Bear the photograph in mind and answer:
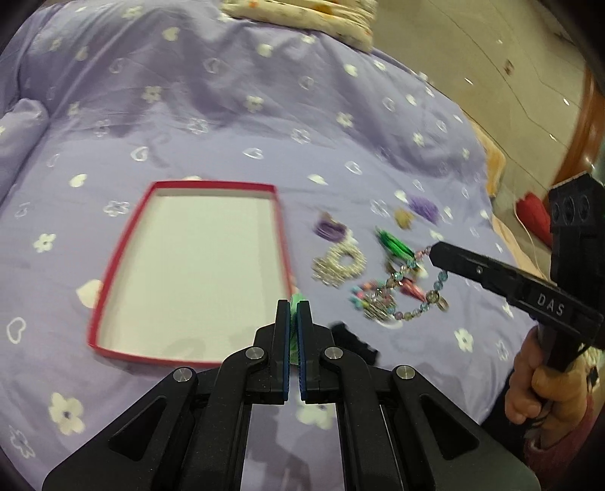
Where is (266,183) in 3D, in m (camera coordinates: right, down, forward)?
(-0.043, -0.110, 0.381)

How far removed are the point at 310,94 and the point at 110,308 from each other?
0.606m

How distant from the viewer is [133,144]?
0.369 metres

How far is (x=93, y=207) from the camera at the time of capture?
27.3 cm

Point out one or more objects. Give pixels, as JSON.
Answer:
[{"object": "white floor", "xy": [498, 82]}, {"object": "strand", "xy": [408, 291]}]

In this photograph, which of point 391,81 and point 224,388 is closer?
point 224,388

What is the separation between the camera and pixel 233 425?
4.7 centimetres

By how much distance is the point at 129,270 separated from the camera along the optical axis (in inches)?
9.45

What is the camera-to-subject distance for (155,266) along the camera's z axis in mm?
255

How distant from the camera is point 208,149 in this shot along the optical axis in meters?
0.423

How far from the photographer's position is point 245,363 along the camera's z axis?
7.3 cm

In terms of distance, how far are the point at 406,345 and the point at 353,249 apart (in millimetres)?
164

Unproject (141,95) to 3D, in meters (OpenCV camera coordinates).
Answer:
(-0.329, -0.336, 0.347)

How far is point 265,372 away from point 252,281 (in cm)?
20.5

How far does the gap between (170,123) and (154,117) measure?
0.044 meters

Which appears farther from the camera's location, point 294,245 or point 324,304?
point 294,245

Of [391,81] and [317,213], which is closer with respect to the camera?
[317,213]

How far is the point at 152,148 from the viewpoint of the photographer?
37.8 centimetres
